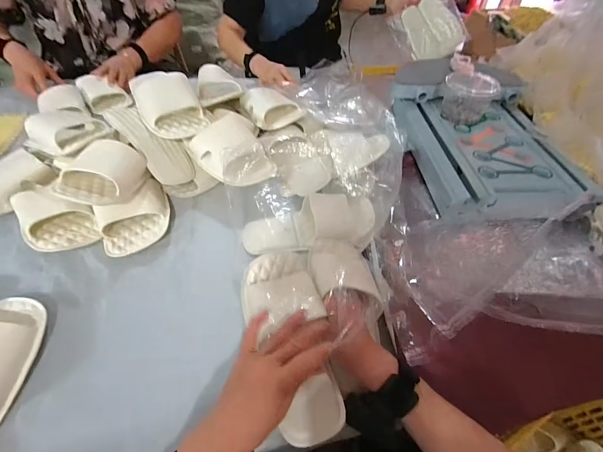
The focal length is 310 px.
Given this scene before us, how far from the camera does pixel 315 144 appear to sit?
2.174ft

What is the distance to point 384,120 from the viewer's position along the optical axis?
834 millimetres

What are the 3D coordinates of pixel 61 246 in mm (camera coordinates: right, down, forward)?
(-389, 33, 525)

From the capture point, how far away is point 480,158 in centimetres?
64.4

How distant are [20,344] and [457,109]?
89.3 cm

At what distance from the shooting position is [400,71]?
0.857 m

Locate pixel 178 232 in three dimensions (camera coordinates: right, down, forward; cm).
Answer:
(-22.0, 1.2, 57.1)

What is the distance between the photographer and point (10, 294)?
1.596ft

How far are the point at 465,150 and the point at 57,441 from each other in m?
0.813

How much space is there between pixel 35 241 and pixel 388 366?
1.887ft

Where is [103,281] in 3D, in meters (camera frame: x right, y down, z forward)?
(-0.310, 0.087, 0.505)

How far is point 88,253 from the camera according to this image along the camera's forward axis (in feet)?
1.761

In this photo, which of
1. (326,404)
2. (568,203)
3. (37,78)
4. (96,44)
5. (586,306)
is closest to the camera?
(326,404)

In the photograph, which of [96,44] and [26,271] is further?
[96,44]

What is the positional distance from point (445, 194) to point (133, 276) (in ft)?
1.847

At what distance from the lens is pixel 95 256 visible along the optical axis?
0.532 m

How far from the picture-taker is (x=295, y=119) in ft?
2.311

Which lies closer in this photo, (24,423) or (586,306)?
(24,423)

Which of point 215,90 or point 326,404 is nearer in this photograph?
point 326,404

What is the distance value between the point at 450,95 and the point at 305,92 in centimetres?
39.3

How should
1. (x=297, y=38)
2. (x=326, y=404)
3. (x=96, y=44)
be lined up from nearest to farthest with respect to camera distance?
(x=326, y=404) < (x=96, y=44) < (x=297, y=38)

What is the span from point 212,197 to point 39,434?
416 millimetres

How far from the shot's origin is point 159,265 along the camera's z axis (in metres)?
0.530
